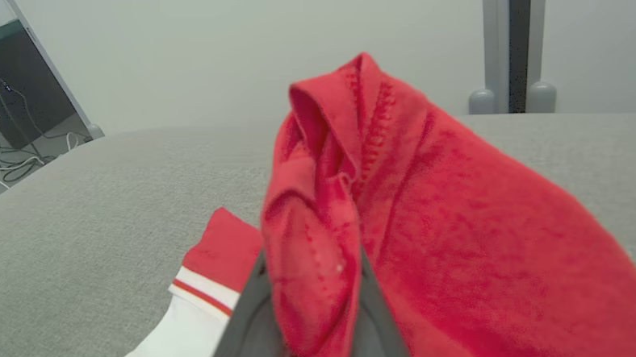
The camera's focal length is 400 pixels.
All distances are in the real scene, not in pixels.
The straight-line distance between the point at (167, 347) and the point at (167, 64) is 803 millimeters.
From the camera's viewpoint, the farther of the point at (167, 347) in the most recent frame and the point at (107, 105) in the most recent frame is the point at (107, 105) in the most recent frame.
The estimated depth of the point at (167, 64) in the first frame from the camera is 878 millimeters.
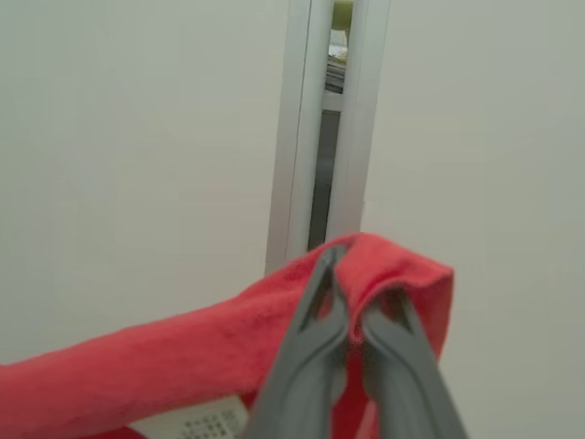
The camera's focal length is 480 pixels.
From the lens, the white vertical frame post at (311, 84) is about 440 millimeters away.
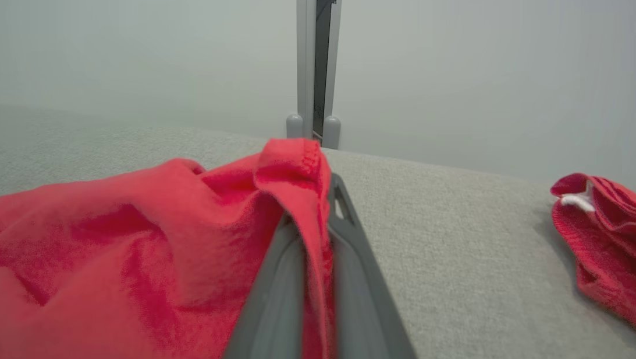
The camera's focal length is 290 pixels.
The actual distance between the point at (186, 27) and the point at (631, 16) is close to 807 millimeters.
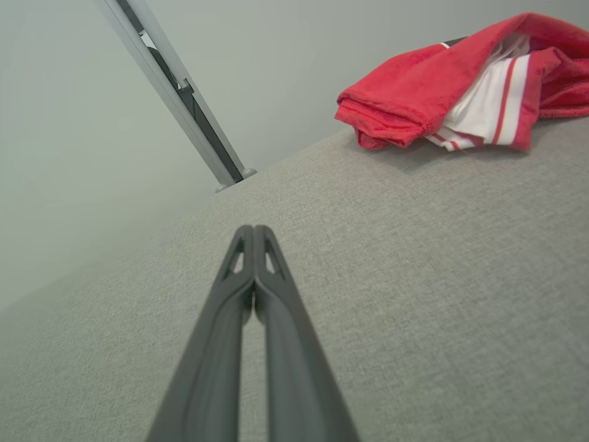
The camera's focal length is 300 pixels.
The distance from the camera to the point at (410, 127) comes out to 270 millimeters.
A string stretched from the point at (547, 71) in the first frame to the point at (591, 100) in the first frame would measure 83 millimeters.
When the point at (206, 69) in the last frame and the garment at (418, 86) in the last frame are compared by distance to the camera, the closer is the garment at (418, 86) in the last frame.
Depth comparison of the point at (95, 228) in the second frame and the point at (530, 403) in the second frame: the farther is the point at (95, 228) in the second frame.
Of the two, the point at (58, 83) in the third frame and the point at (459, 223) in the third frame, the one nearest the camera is the point at (459, 223) in the third frame.
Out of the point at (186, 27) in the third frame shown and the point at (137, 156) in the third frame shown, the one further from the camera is the point at (186, 27) in the third frame shown.
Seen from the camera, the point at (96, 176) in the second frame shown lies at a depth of 516 millimeters.
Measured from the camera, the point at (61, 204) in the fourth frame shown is 739 millimeters away.
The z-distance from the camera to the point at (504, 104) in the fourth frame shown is 232 millimeters.
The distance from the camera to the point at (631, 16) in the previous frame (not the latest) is 431 millimeters.
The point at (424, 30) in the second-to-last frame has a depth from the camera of 517 millimeters.
